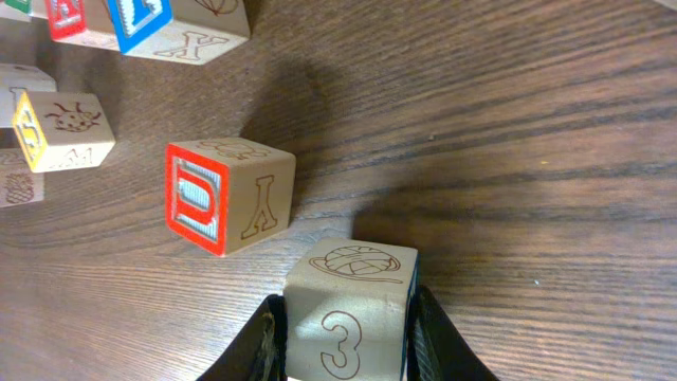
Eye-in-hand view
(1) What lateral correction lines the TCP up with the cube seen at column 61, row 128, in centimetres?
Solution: About 13.5 centimetres left, I think.
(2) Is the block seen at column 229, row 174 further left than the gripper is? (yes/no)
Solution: yes
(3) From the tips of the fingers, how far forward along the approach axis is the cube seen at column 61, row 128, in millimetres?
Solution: 92 millimetres from the fingertips.
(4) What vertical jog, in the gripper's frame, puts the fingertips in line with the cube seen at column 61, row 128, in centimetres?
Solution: You'd move 2.7 centimetres up.
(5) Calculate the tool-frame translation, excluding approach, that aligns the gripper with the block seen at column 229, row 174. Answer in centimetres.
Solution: Shift 3.0 centimetres left and 3.4 centimetres up.
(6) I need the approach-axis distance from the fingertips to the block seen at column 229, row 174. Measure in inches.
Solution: The block seen at column 229, row 174: 0.7 inches.
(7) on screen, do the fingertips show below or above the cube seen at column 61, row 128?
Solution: In the image, the fingertips are below the cube seen at column 61, row 128.
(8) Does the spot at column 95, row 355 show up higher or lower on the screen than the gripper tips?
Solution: In the photo, the spot at column 95, row 355 appears lower than the gripper tips.
